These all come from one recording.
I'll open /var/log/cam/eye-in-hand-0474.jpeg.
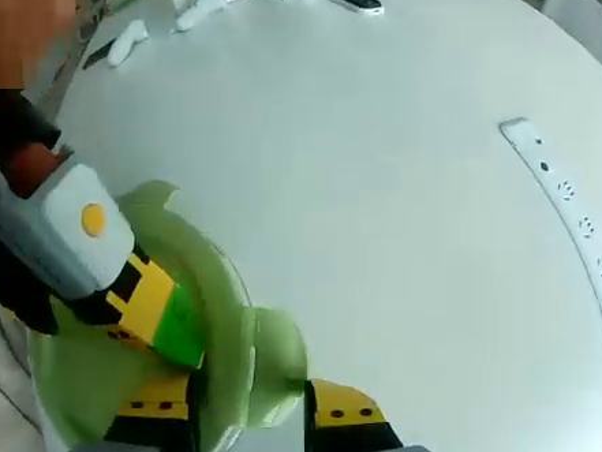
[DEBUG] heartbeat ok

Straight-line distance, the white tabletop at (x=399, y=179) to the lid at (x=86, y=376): 0.258 m.
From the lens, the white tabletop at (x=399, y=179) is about 0.223 m away.
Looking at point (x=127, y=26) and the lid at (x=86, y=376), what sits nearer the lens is the lid at (x=86, y=376).
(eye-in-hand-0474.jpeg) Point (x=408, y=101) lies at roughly 0.261 m from the camera.
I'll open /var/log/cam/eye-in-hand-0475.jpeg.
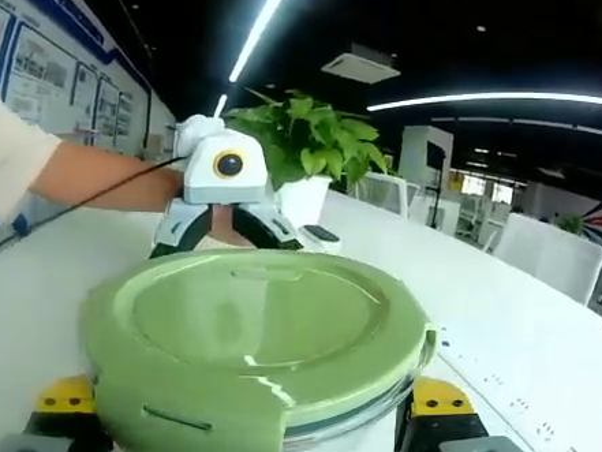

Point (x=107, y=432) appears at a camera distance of 0.055 m.
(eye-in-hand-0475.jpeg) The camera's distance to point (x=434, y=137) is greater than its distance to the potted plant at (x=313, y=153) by 4.641 m.
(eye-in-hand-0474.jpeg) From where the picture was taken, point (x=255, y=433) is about 0.155 m away.
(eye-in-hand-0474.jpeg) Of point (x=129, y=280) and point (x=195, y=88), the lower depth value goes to point (x=129, y=280).
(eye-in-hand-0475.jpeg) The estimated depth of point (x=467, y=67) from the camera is 2.971 m.
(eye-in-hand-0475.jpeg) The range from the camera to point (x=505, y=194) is 4.514 m.
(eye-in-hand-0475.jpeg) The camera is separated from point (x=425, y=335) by 0.093 m.
